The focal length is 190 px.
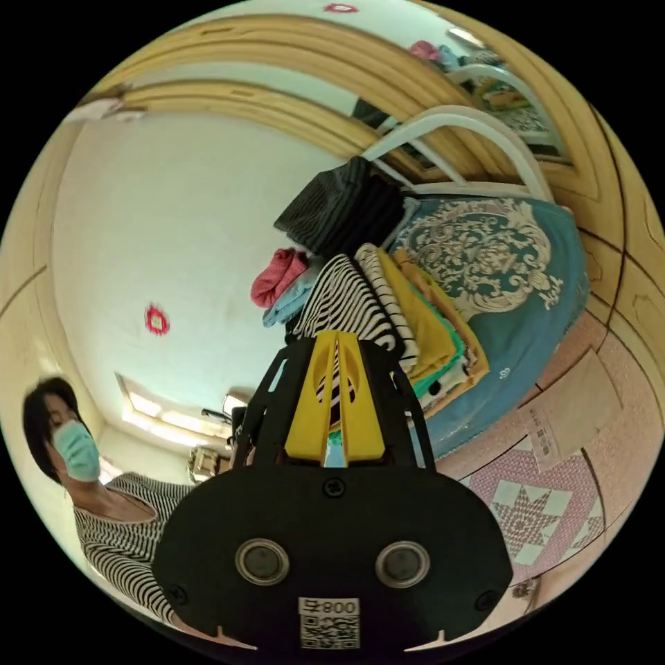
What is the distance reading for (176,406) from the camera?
1933 millimetres

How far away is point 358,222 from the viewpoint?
0.58 m

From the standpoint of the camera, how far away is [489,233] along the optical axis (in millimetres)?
308

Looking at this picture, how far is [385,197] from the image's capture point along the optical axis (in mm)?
555

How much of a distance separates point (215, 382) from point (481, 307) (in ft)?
6.70

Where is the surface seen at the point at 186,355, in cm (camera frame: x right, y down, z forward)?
(-132.7, 17.1, 143.0)

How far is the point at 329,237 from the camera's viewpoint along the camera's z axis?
577mm

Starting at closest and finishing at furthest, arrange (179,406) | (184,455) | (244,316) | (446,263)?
(446,263), (244,316), (179,406), (184,455)

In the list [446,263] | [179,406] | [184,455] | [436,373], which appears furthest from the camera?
[184,455]

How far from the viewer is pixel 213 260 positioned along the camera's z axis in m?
1.06

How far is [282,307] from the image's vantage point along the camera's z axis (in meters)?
0.80

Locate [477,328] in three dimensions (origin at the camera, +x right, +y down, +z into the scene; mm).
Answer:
(259, -14, 298)

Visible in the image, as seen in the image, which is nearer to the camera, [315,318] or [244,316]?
[315,318]

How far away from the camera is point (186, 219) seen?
0.87m

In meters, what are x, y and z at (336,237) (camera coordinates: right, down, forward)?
(0.002, -0.323, 0.587)

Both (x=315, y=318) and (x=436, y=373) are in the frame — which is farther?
(x=315, y=318)

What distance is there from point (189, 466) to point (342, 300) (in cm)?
367.6

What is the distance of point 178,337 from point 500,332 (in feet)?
6.26

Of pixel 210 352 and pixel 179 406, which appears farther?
pixel 179 406

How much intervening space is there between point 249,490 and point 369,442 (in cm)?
4.2

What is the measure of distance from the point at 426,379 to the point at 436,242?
407 mm

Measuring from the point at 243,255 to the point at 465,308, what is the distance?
121.2 cm

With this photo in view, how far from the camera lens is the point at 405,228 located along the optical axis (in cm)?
59.6
